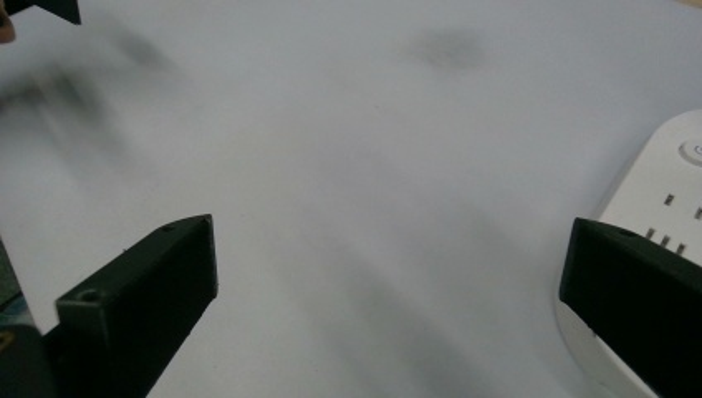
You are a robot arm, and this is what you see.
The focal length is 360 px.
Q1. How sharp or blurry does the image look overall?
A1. Rather soft and slightly blurry

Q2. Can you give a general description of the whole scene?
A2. A wrist or gripper camera looks down on a mostly empty pale surface, with two black gripper jaws at the left and right. A white object with rounded corners and small dark slots sits at the right edge. Something dark is partly visible in the top left corner.

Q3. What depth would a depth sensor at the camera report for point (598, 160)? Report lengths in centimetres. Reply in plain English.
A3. The distance from the camera to point (598, 160) is 22.3cm.

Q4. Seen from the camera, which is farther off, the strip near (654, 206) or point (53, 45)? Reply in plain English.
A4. Between the strip near (654, 206) and point (53, 45), the object deeper in the scene is point (53, 45).

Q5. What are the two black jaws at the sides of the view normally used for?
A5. They are normally used for gripping and holding objects.

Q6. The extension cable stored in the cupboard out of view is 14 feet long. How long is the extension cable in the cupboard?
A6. The extension cable in the cupboard is 14 feet long.

